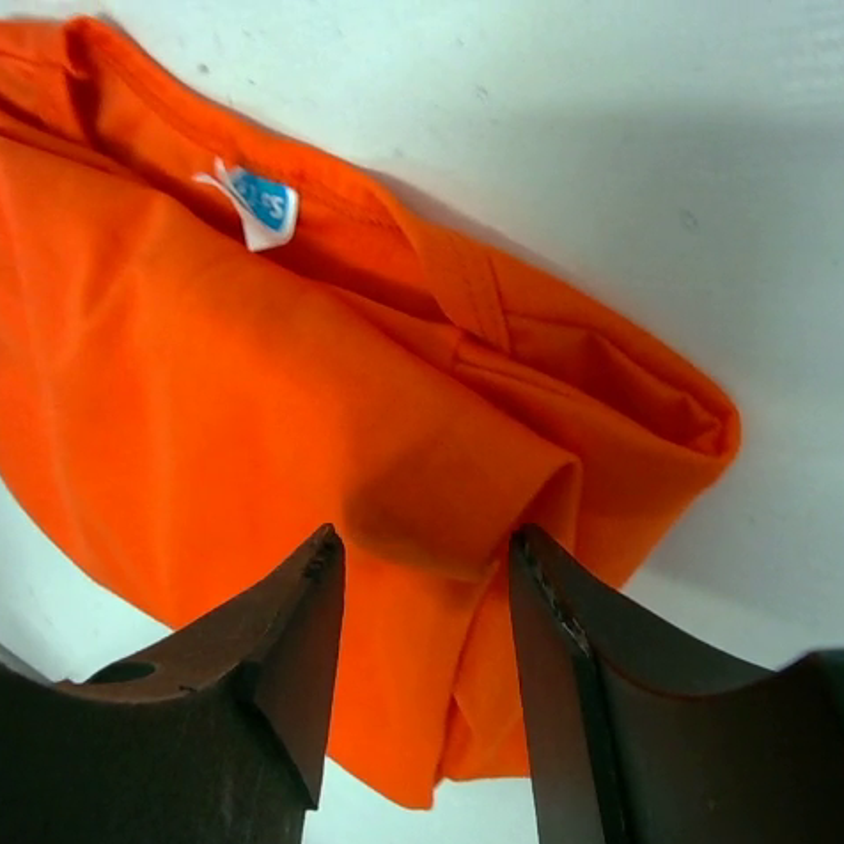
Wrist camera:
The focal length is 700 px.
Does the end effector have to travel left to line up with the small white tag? yep
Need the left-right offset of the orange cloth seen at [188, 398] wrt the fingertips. left by 6.2 cm
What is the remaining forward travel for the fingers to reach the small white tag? approx. 8.7 cm
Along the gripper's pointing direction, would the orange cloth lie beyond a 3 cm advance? yep
